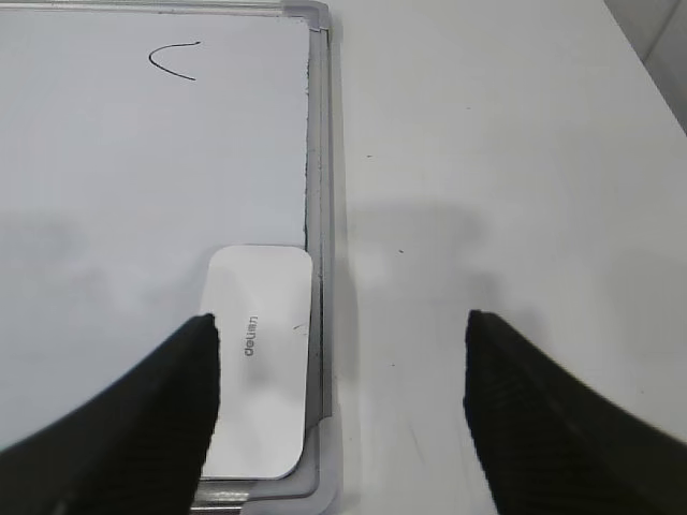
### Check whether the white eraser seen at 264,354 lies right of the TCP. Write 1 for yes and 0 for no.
0

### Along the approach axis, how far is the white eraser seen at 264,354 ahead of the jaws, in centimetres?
13.4

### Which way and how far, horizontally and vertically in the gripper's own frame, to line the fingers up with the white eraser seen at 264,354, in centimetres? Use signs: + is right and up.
-3.9, -10.2

